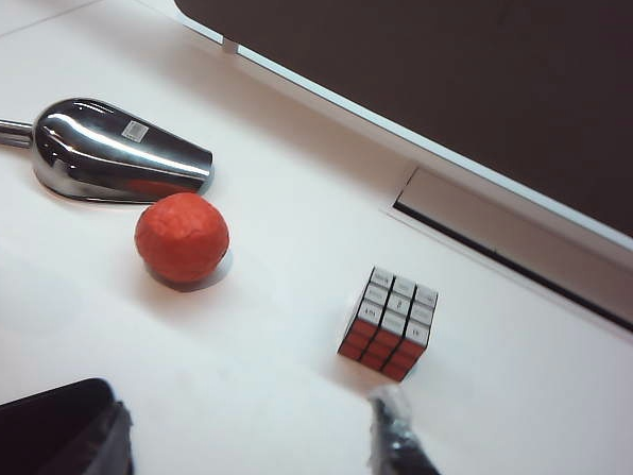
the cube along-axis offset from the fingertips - 8.1 in.
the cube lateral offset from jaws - Right by 2.8 in.
